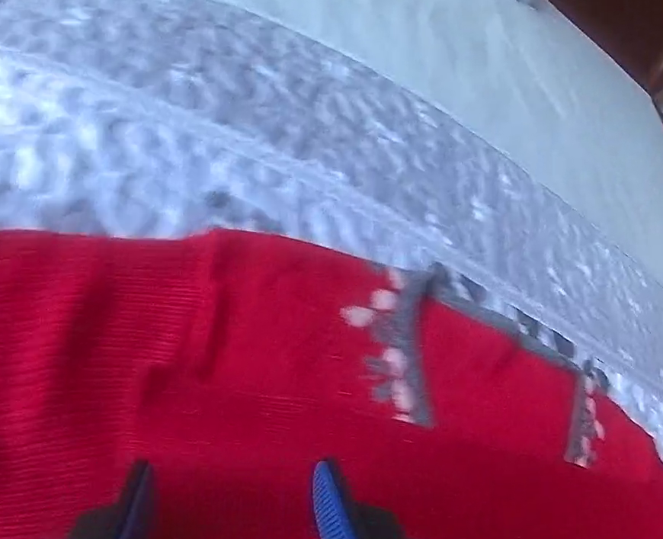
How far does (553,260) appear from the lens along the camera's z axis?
0.349 meters

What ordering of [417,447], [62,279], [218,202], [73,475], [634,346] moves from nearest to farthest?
[73,475] → [62,279] → [417,447] → [218,202] → [634,346]

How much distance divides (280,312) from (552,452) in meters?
0.184

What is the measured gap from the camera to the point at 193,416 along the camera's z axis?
15.3 centimetres

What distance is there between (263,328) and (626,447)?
29.2 cm

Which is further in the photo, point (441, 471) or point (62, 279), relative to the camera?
point (441, 471)

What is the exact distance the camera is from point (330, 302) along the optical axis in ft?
0.698

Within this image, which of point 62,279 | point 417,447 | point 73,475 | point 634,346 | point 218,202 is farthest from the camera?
point 634,346

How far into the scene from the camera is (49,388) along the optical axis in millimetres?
129

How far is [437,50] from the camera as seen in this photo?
0.447 m

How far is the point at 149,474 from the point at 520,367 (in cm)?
22.5

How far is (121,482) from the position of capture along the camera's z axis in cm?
12.7

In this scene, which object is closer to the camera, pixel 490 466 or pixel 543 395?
pixel 490 466

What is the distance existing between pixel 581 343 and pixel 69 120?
0.367 metres

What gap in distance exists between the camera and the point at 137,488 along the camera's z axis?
0.288 feet

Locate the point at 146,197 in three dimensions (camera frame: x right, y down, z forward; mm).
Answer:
(-90, -38, 217)

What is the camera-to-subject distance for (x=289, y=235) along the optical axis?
0.243 metres

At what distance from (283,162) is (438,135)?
0.154 m

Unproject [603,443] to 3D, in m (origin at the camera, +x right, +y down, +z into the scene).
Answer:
(0.197, 0.108, 0.271)

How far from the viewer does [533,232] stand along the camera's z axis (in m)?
0.352

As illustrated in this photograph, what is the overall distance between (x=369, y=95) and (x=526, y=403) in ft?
0.758

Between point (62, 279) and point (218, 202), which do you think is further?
point (218, 202)

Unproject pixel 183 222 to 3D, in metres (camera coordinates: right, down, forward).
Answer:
(-0.072, -0.024, 0.221)
